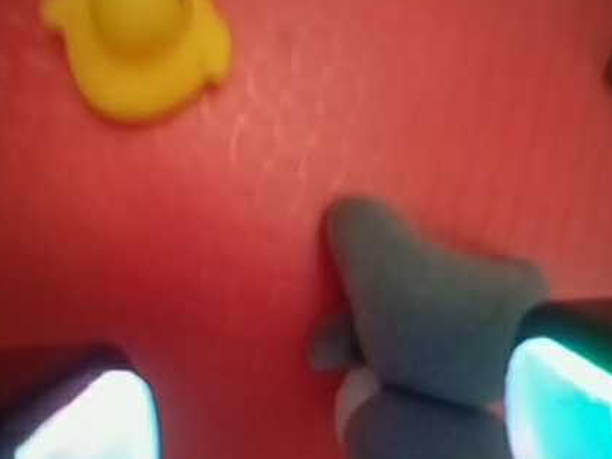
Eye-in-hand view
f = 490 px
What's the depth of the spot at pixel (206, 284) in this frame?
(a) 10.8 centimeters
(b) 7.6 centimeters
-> a
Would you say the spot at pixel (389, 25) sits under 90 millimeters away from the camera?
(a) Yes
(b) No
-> b
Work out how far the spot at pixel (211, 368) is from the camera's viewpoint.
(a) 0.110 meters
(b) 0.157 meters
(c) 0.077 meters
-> a
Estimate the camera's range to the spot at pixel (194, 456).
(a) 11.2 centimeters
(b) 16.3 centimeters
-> a
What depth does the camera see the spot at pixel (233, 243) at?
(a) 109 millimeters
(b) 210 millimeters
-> a
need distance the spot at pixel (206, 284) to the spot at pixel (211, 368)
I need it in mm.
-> 19 millimeters
